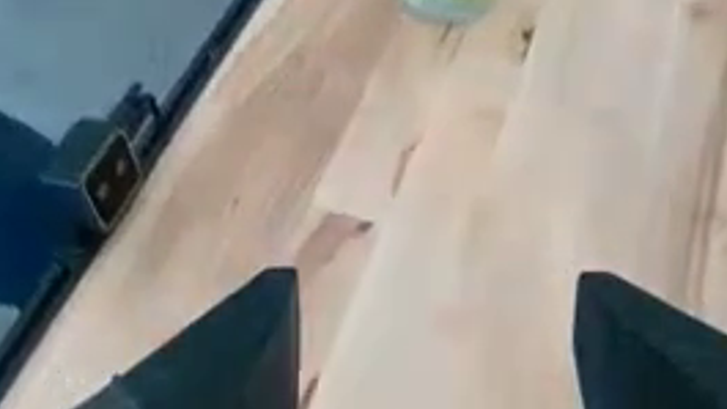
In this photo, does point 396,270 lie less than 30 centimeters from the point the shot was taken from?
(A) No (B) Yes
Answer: A
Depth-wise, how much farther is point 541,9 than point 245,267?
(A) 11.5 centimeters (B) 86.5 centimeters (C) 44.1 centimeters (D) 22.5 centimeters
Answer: A
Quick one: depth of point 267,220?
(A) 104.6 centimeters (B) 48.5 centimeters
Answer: B
